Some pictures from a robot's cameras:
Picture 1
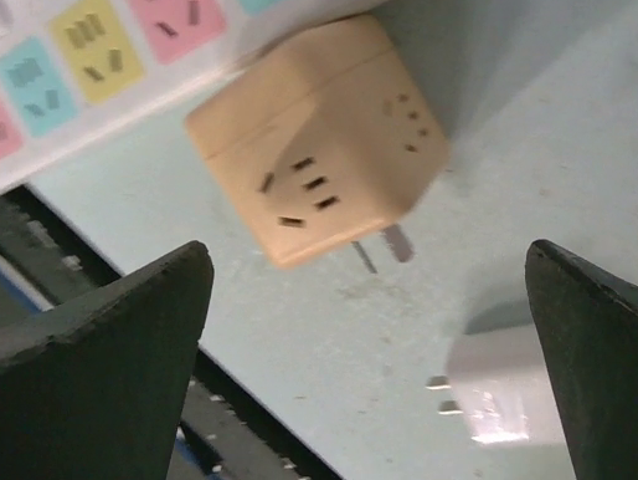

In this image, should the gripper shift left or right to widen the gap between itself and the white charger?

left

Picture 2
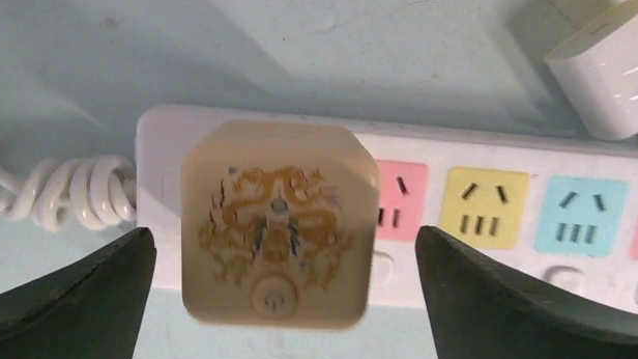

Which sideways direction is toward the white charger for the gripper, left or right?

right

